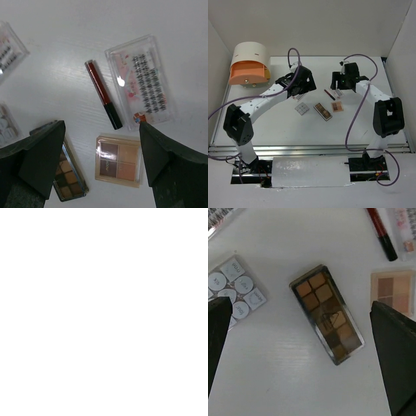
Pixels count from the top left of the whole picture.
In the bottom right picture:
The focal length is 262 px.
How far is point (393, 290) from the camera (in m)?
0.36
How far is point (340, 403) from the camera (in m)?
0.37
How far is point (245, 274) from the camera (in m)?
0.29
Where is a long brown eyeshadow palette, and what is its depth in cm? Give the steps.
Location: (326, 313)
Edges: (311, 324), (345, 305)
Size in the image = √((345 − 311)² + (324 − 305)²) = 39 px
Physical size ≈ 5.2 cm
Depth = focal length × physical size / size in the image = 262 × 5.2 / 39 = 34.9 cm
